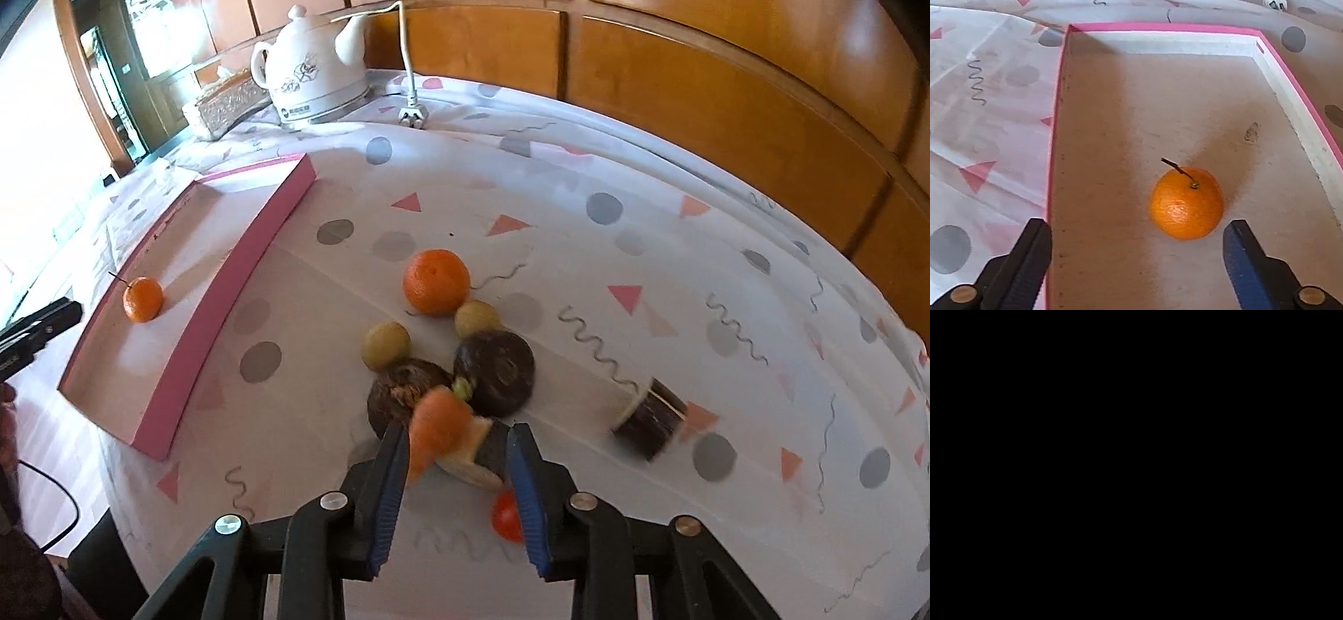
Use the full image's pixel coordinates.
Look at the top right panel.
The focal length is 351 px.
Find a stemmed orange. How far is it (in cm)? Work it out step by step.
Position in the image: (1188, 203)
Edge pixels: (1176, 239), (1198, 168)
Size in pixels = √((1198 − 1176)² + (239 − 168)²) = 74 px
True size ≈ 3.9 cm
Depth = focal length × true size ÷ size in pixels = 351 × 3.9 ÷ 74 = 18.5 cm
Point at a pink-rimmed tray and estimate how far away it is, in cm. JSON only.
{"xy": [1310, 106], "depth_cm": 24.7}
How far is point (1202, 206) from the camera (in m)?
0.174
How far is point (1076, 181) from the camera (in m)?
0.215
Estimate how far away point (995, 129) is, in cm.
24.3
